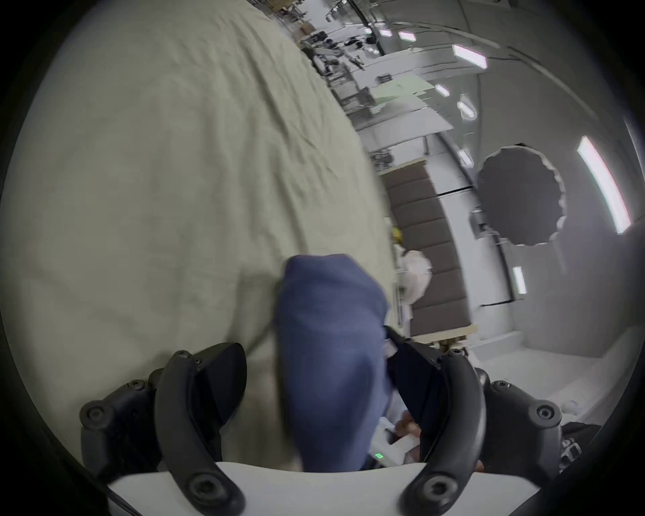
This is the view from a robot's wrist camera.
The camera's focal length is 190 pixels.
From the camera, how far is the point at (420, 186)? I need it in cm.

I'd say 109.4 cm.

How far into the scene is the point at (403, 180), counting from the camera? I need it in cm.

It's roughly 116.9 cm from the lens.

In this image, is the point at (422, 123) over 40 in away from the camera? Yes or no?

yes

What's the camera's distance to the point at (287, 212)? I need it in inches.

Depth: 5.8 in.

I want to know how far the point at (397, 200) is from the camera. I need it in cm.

Depth: 115.5 cm.

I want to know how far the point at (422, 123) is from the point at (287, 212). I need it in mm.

3388 mm or so.

